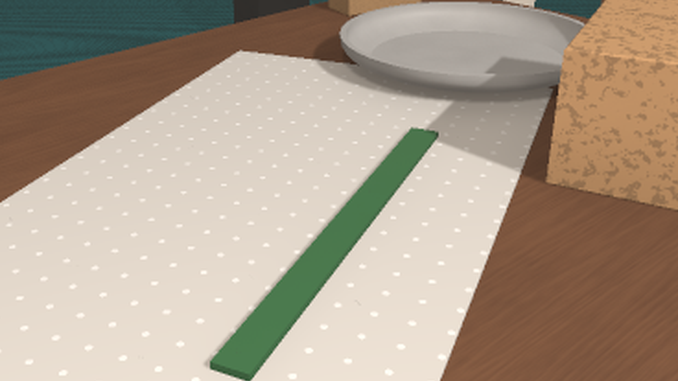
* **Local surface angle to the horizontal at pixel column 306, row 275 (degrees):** 0
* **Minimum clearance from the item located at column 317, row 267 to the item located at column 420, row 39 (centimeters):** 5
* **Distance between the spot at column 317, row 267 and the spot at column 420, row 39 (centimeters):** 30
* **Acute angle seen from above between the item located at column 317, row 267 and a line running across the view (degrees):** 67
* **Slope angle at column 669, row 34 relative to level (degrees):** 0
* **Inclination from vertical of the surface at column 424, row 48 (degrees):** 90
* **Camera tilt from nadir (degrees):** 62
